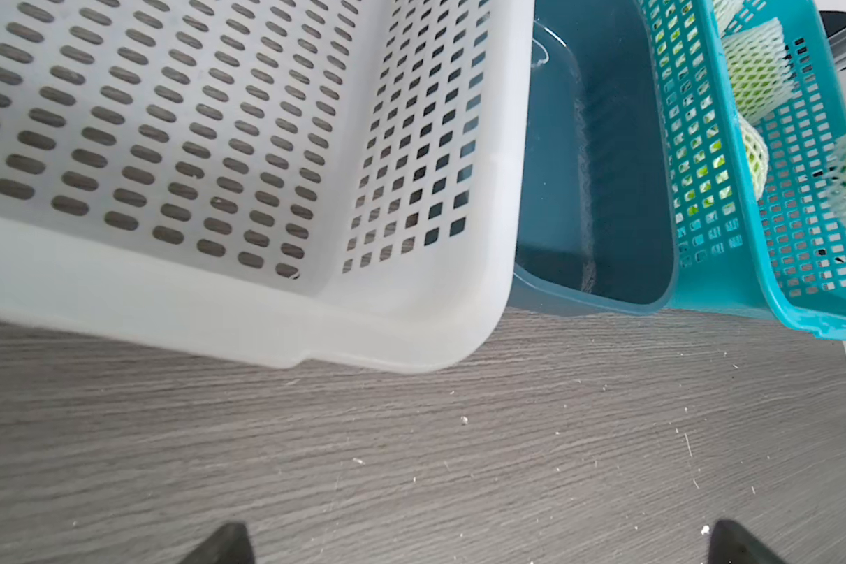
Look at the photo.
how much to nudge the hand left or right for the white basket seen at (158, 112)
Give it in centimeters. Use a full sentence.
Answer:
The arm's lateral step to align the jaws with the white basket seen at (158, 112) is 13.3 cm to the left.
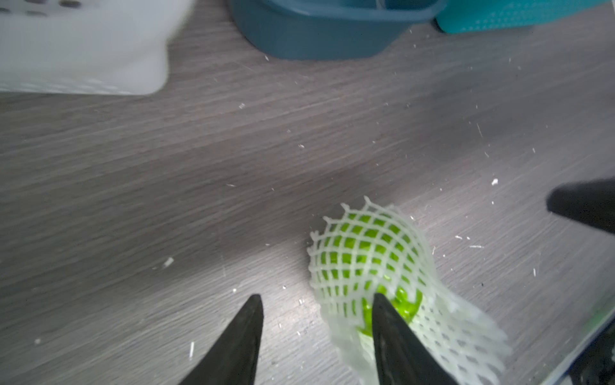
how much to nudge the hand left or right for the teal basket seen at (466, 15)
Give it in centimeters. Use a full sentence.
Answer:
The arm's lateral step to align the jaws with the teal basket seen at (466, 15) is 13.8 cm to the right.
